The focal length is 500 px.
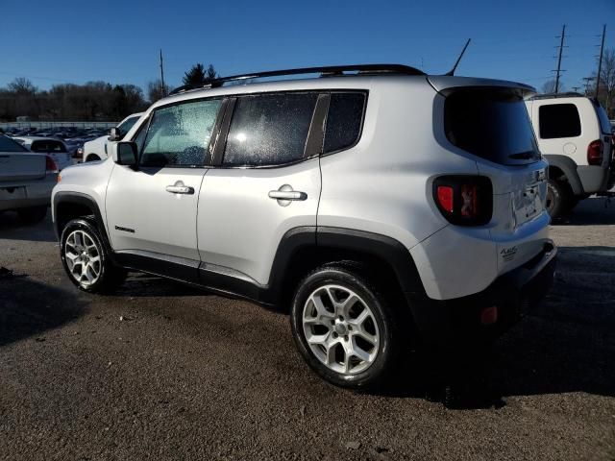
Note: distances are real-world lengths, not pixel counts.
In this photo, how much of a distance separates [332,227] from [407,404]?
1099 mm

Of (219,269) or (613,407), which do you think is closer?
(613,407)

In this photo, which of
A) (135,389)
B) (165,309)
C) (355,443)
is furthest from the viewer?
(165,309)

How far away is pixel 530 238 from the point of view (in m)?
2.97

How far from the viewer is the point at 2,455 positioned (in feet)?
7.91

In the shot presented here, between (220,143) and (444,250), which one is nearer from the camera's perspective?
(444,250)

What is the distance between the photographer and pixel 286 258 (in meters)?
3.12

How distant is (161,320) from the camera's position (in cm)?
414

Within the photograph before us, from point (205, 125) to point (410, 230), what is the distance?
192 centimetres

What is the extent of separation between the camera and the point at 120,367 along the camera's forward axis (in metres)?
3.31

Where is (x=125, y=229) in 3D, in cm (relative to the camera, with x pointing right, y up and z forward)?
(-153, 1, 421)

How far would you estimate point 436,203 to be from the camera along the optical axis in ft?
8.55

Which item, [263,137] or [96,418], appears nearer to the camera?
[96,418]

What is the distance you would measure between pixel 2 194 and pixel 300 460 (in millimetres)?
7078

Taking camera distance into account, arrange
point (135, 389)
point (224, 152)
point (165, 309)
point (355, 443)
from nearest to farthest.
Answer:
point (355, 443), point (135, 389), point (224, 152), point (165, 309)

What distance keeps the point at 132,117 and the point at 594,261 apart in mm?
11399

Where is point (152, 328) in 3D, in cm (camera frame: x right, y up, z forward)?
(-123, -78, 396)

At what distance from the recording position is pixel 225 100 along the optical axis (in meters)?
3.68

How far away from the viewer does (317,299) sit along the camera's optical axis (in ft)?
10.0

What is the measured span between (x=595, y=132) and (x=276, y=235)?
659 centimetres

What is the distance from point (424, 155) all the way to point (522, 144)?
2.93 feet

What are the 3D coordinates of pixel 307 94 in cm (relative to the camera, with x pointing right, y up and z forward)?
(0, 88, 324)

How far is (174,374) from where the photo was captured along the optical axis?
3223 millimetres
